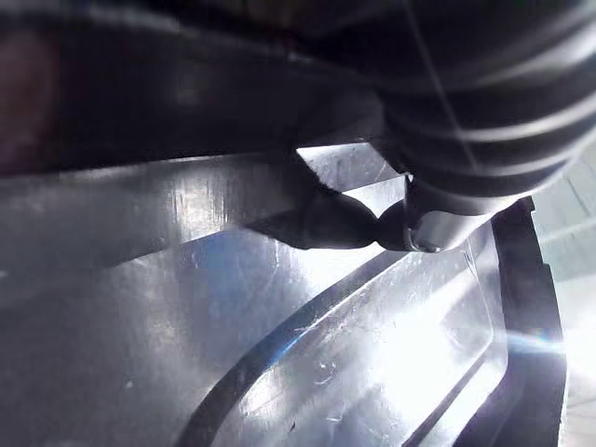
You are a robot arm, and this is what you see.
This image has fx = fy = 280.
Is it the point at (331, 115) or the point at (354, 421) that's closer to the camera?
point at (331, 115)

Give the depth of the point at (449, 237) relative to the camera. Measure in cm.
8.2

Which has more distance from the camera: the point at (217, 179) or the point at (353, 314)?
point at (353, 314)

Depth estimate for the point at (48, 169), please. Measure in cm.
6.2

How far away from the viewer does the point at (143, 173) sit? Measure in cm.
7.4

